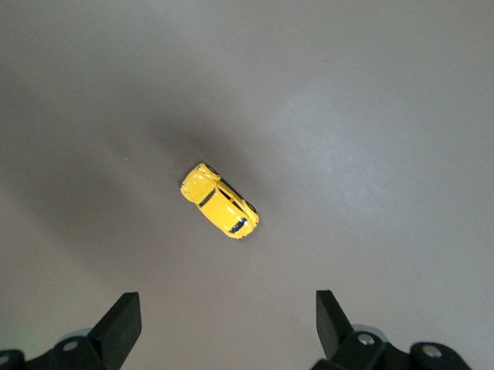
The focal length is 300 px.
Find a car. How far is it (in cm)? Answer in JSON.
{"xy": [203, 188], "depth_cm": 34.4}
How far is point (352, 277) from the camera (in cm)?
37.7
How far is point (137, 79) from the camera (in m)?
0.359
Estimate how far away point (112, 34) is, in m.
0.352
